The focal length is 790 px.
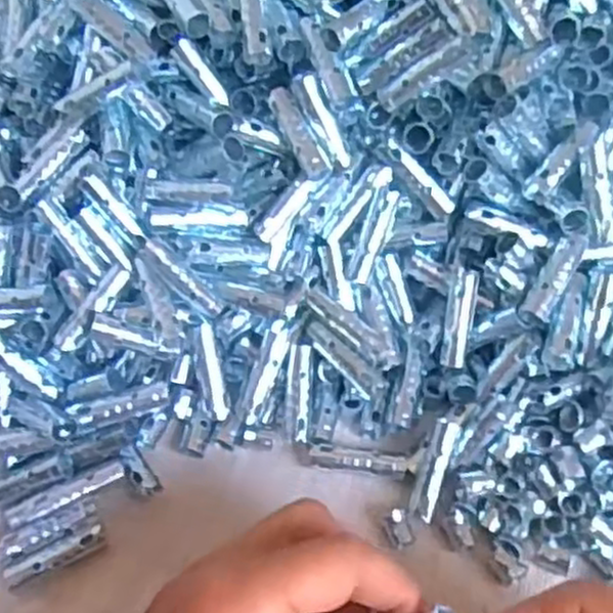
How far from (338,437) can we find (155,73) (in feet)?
0.55

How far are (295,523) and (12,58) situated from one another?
217 millimetres

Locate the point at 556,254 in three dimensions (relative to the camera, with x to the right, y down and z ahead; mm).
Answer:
(96, -20, 304)

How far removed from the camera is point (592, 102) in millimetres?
330

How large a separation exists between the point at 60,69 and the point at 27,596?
8.31 inches

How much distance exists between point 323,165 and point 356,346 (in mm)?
73

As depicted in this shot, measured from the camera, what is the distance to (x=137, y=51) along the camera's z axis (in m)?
0.31

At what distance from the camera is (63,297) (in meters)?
0.31

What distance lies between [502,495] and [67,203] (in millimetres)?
207

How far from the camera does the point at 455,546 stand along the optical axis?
0.30 m

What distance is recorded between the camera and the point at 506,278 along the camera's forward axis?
0.995 ft

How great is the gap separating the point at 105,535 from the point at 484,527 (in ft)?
0.48

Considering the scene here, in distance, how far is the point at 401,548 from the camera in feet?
0.98

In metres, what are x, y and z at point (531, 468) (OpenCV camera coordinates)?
(0.085, 0.061, 0.301)

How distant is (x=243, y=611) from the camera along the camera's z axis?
21.4 cm

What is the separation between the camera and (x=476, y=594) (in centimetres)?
29.1

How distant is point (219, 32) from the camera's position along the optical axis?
303 mm

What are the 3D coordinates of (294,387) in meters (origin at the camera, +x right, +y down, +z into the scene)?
(-0.005, 0.032, 0.316)
